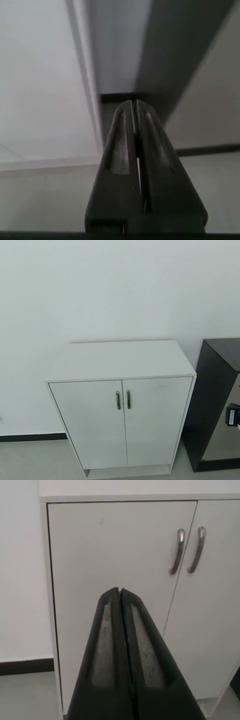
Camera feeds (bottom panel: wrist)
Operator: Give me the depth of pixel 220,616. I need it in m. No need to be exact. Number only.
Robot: 0.67
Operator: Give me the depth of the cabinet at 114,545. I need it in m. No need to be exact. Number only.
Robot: 0.48
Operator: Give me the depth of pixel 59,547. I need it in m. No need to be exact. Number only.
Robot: 0.45
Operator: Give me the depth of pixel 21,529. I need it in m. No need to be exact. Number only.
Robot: 0.72
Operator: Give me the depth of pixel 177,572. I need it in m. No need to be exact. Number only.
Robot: 0.56
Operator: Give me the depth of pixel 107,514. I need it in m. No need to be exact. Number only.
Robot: 0.45
